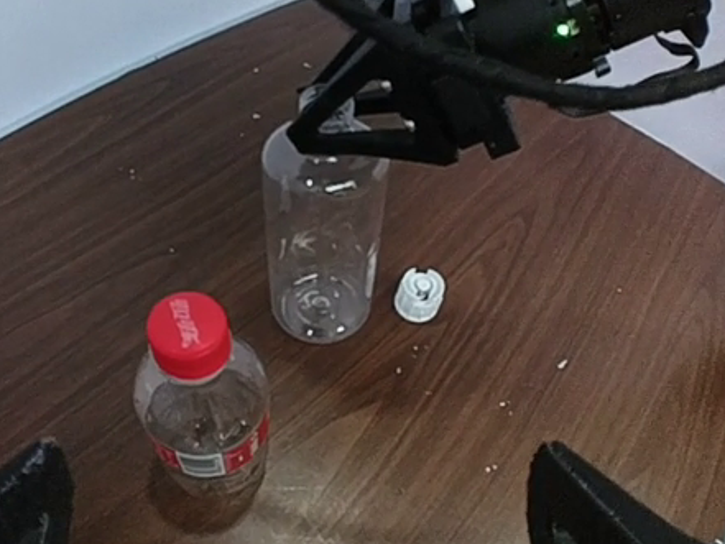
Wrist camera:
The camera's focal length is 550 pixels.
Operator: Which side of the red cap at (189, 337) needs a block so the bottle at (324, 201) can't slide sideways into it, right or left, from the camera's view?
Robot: Right.
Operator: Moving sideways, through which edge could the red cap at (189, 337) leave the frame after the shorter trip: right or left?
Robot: Left.
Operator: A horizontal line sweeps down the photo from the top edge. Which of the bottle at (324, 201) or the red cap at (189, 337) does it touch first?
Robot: The bottle.
